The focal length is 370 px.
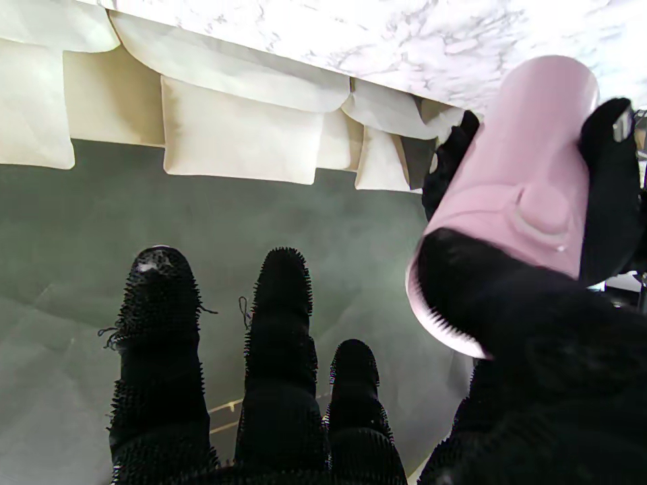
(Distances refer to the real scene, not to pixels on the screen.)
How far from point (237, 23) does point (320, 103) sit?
32.8 cm

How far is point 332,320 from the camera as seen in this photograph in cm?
87.1

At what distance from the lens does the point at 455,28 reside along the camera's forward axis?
0.404 meters

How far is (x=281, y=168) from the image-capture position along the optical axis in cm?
74.3

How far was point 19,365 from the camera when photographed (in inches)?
19.32

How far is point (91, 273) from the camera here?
0.543 meters

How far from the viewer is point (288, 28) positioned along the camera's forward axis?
16.85 inches

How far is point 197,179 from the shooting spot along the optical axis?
64.5 centimetres

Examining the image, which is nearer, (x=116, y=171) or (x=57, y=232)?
(x=57, y=232)

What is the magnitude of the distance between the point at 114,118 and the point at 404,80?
1.457 ft

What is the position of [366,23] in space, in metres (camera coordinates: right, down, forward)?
(0.049, -0.242, 0.405)

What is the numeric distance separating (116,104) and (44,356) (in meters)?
0.356

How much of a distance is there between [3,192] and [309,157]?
0.480 metres

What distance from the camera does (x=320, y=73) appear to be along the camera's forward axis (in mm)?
709

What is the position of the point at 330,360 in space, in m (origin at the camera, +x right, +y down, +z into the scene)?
(0.019, 0.282, 0.873)

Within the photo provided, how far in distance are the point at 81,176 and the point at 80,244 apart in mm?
92

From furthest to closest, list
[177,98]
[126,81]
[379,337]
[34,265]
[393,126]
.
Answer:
[379,337]
[393,126]
[177,98]
[126,81]
[34,265]

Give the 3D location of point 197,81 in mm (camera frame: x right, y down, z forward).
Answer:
(-200, -257, 609)

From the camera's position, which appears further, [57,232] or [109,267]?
[109,267]

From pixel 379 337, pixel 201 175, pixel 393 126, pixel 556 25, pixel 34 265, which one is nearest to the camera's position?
pixel 556 25

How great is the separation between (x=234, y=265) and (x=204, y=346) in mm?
153

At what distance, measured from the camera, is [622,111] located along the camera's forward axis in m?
0.146

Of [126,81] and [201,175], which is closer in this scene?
[126,81]
